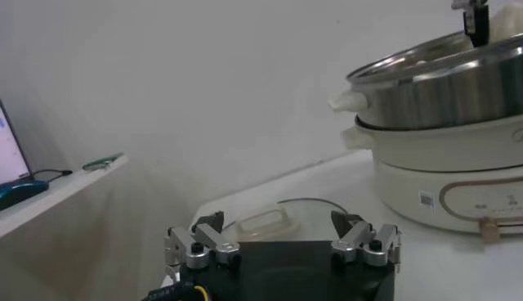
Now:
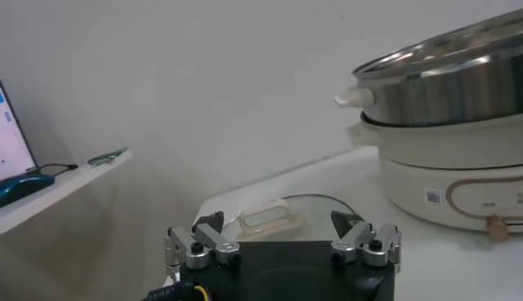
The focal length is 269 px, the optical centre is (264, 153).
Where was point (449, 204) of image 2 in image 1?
[442, 207]
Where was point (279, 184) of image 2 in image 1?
[275, 188]
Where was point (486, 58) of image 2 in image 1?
[476, 63]
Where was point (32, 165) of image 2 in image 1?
[25, 171]
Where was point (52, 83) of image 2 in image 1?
[47, 88]
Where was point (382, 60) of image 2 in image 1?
[375, 65]
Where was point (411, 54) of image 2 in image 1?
[403, 59]
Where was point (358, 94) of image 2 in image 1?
[352, 98]
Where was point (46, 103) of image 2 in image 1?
[40, 108]
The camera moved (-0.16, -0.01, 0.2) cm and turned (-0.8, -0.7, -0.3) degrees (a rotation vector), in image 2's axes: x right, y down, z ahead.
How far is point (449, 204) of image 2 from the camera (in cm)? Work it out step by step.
Same point in image 1: (442, 207)
Lens distortion: small
Without the rotation = (442, 207) rotated by (0.8, 0.7, 0.3) degrees = (446, 204)
Parallax in x = 446 − 449 = -3 px, too small to triangulate
Estimated depth ≈ 32.1 cm
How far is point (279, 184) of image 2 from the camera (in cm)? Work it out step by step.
Same point in image 1: (275, 188)
Lens distortion: small
Without the rotation = (275, 188) rotated by (0.8, 0.7, 0.3) degrees = (278, 184)
Parallax in x = 278 − 279 = -1 px, too small to triangulate
Estimated depth ≈ 68.0 cm
